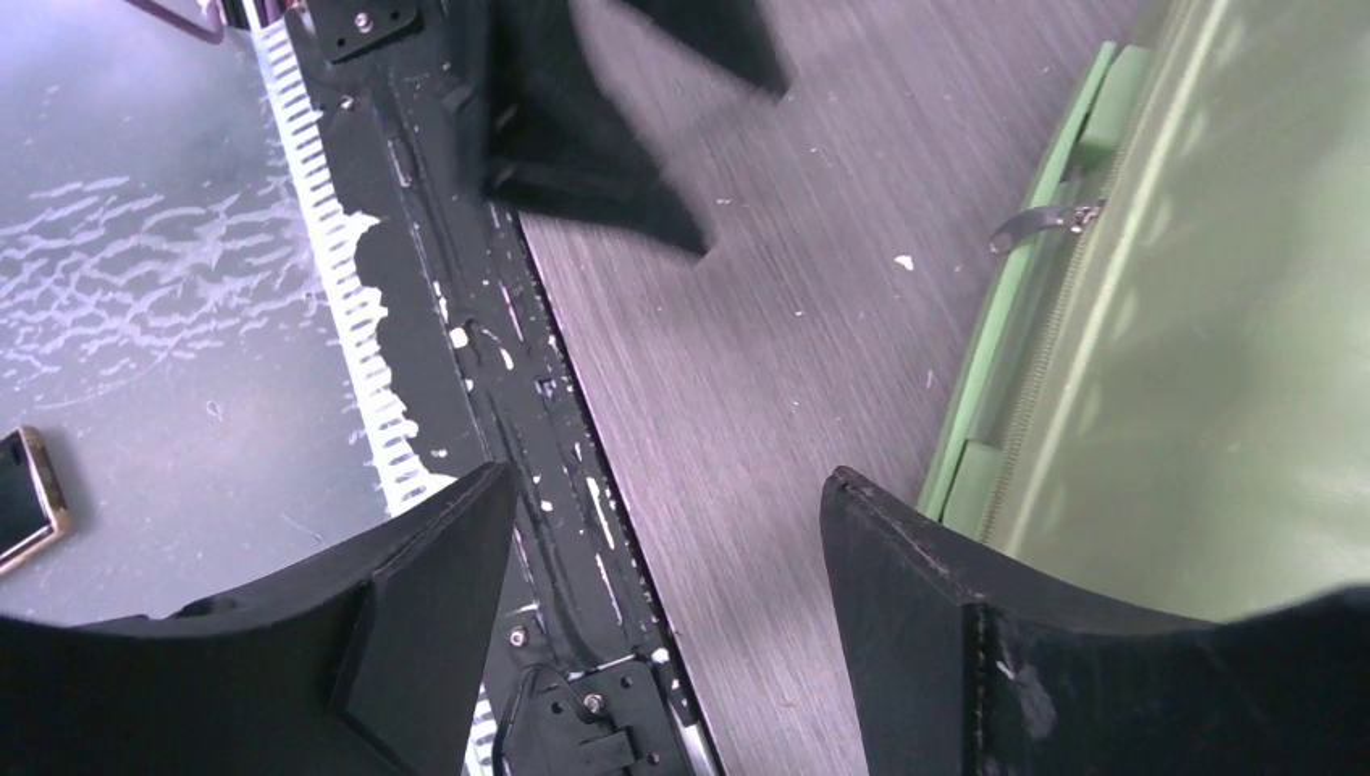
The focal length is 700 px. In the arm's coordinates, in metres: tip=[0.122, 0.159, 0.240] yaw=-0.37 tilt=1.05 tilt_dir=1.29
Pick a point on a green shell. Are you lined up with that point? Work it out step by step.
Green shell: pixel (1194, 324)
Where the gripper would land if it went straight down: (736, 503)
Offset right in the picture: about 0.126 m
Offset up in the picture: about 0.038 m
Picture right, in the arm's axes = (cos(yaw), sin(yaw)) = (cos(-0.37), sin(-0.37)) = (0.932, -0.362)
Picture up, in the arm's axes = (-sin(yaw), cos(yaw)) = (0.362, 0.932)
Move = offset right * picture right + offset up * picture up = 0.126 * (0.932, -0.362) + 0.038 * (0.362, 0.932) = (0.131, -0.010) m
Target = tip + move = (0.122, 0.159) + (0.131, -0.010) = (0.253, 0.149) m
Distance to move = sqrt(0.131^2 + (-0.010)^2) = 0.131 m
Lined up (within 0.02 m)? 0.131 >= 0.02, so no
